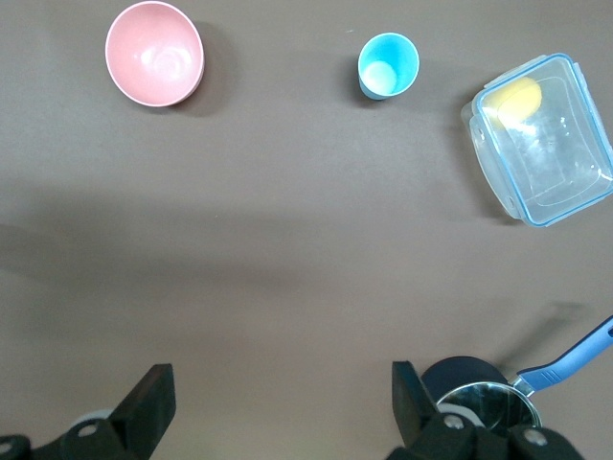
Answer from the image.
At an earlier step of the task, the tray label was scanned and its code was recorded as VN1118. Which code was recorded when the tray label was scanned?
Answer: The recorded code was VN1118.
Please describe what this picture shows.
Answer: The picture shows a robot gripper above a plain greyish surface holding several items of kitchenware, including a rounded pink vessel, a blue cup, a clear lidded container with a yellow object inside, and a metal utensil with a blue handle.
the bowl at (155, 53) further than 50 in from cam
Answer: No
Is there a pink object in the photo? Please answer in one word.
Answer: Yes
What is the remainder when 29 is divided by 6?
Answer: The remainder is 5.
